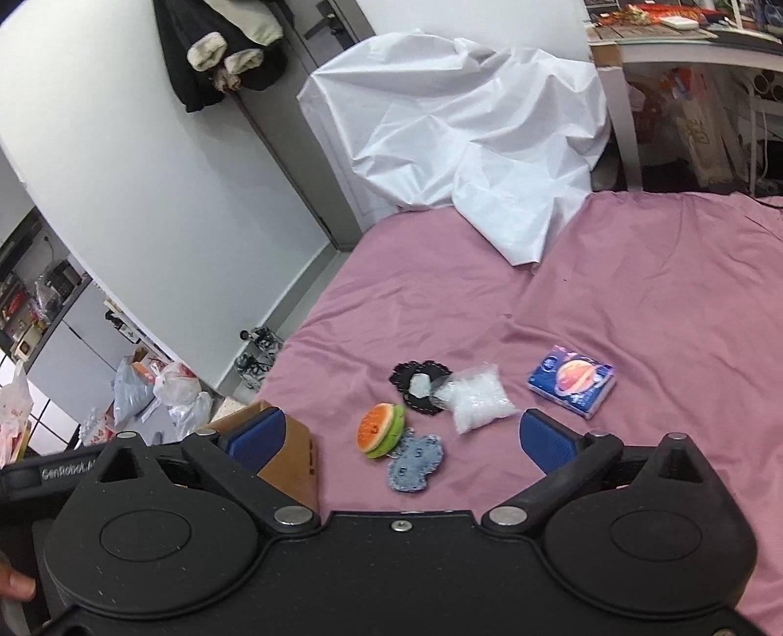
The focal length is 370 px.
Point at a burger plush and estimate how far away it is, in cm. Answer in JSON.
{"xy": [383, 429], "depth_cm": 35.4}
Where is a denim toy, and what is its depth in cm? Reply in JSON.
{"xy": [416, 463], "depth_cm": 32.7}
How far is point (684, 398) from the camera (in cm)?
24.1
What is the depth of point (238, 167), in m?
1.363
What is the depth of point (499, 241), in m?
0.489
